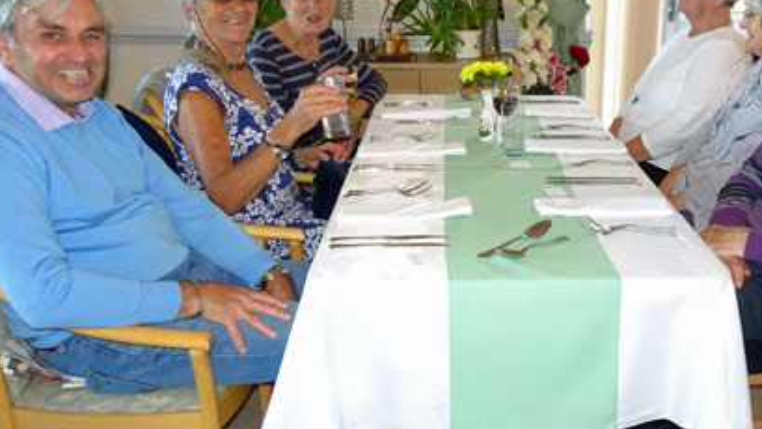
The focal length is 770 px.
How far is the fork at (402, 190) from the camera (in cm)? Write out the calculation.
Edge pixels: (347, 196), (431, 184)
True size across the view ≈ 19.0 cm
Size in the image = √((431 − 347)² + (196 − 184)²) = 85 px
Depth = focal length × true size / size in the image = 770 × 19.0 / 85 = 172.1 cm
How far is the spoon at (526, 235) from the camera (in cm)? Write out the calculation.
Edge pixels: (478, 258), (551, 221)
True size across the view ≈ 15.5 cm
Size in the image = √((551 − 478)² + (258 − 221)²) = 82 px
Depth = focal length × true size / size in the image = 770 × 15.5 / 82 = 145.5 cm
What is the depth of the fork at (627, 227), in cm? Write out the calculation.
Edge pixels: (588, 227), (676, 232)
True size across the view ≈ 16.7 cm
Size in the image = √((676 − 588)² + (232 − 227)²) = 88 px
Depth = focal length × true size / size in the image = 770 × 16.7 / 88 = 146.1 cm
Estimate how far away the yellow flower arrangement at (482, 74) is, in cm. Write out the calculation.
Edge pixels: (459, 73), (511, 72)
True size across the view ≈ 15.0 cm
Size in the image = √((511 − 459)² + (73 − 72)²) = 52 px
Depth = focal length × true size / size in the image = 770 × 15.0 / 52 = 222.1 cm
